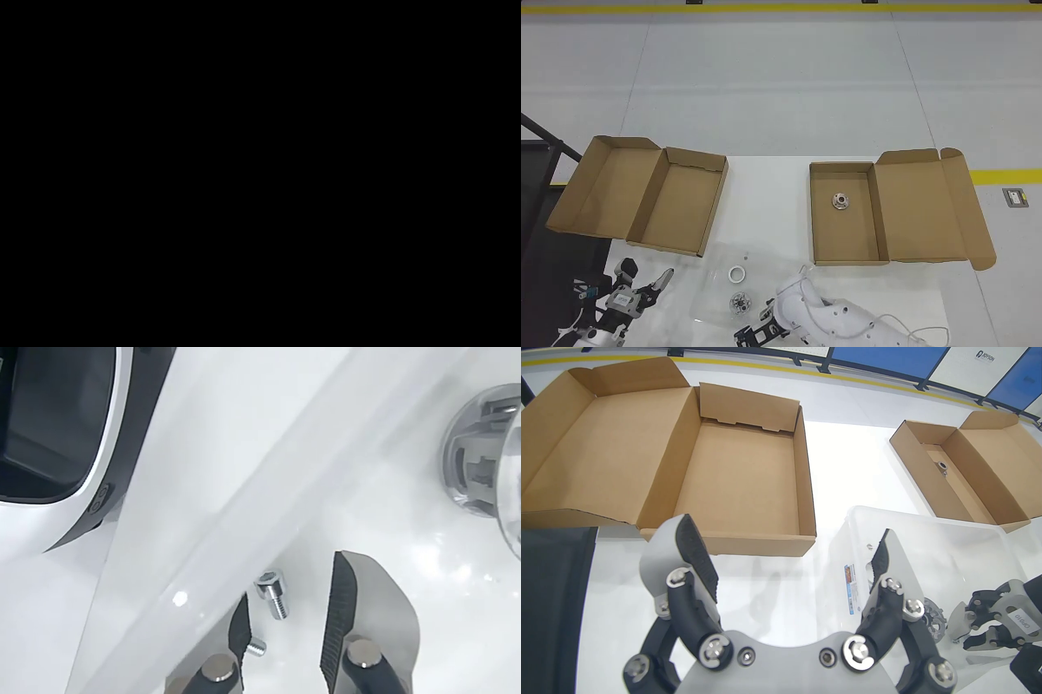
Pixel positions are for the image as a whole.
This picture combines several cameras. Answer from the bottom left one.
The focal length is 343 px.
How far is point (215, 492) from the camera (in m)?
0.131
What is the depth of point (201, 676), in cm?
8.2
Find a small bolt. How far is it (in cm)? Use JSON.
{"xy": [273, 591], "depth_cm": 14.2}
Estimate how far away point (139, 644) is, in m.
0.157
